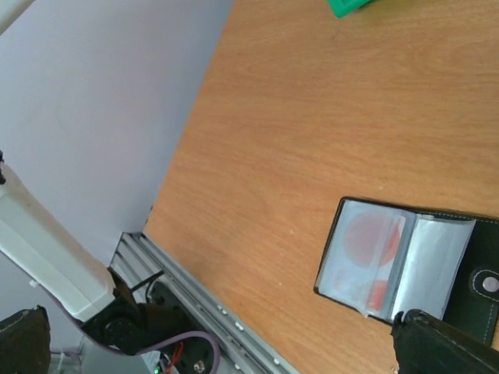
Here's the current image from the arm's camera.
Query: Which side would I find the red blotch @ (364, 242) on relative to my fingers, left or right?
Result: Hmm, right.
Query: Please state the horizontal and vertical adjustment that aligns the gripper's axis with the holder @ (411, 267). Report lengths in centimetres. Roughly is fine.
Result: Aligning the claw with the holder @ (411, 267) in the gripper frame takes 16 cm right and 12 cm down.
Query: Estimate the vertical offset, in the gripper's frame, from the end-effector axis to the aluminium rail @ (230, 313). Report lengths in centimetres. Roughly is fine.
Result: The gripper should go 27 cm down.
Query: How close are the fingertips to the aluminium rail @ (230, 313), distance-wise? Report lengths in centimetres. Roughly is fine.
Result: About 40 cm from the aluminium rail @ (230, 313).
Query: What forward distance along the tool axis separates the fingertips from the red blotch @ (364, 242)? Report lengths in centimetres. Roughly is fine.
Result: About 22 cm along the axis.
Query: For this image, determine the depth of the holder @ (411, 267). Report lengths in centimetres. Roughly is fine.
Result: Roughly 31 cm.
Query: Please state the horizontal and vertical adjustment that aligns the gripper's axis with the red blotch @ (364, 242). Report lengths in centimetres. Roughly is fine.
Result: It's 13 cm right and 11 cm down in the gripper's frame.
